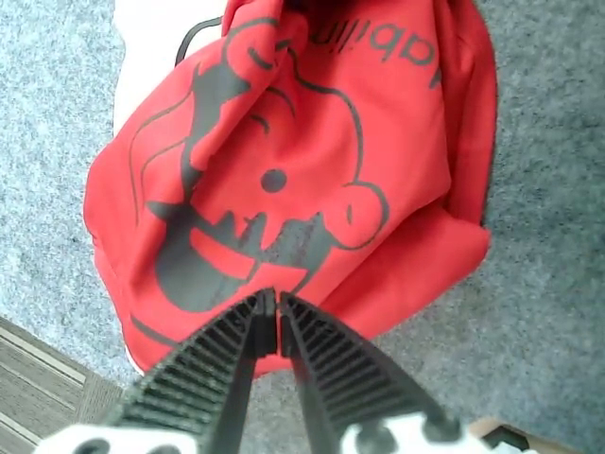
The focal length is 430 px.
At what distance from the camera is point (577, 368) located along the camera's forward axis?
0.209m

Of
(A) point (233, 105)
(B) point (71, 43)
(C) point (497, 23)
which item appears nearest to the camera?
(A) point (233, 105)

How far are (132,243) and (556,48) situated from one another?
213 millimetres

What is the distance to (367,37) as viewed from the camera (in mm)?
180

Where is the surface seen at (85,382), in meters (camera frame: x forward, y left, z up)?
(1.095, 0.551, -0.395)

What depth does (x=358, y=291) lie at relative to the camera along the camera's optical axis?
0.178 m

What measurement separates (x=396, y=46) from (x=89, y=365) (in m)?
0.270

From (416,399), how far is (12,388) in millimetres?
1400

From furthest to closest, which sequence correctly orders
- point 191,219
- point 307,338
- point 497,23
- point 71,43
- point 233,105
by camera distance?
point 71,43 → point 497,23 → point 191,219 → point 233,105 → point 307,338

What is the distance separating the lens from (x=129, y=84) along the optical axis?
0.210 metres

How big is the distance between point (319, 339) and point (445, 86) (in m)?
0.144

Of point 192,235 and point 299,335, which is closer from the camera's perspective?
point 299,335

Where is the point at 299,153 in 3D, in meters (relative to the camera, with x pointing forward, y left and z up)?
(0.164, 0.001, 0.029)

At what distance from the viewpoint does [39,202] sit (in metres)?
0.293

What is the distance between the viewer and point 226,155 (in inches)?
6.48

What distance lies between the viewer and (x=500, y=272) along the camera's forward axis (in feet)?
0.708

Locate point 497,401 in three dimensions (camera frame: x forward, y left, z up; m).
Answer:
(0.217, -0.100, -0.088)

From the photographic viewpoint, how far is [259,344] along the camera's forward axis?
11.8cm

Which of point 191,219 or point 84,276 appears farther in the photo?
point 84,276

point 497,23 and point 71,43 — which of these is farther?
point 71,43

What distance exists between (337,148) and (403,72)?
0.041 m

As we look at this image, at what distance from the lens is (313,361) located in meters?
0.097
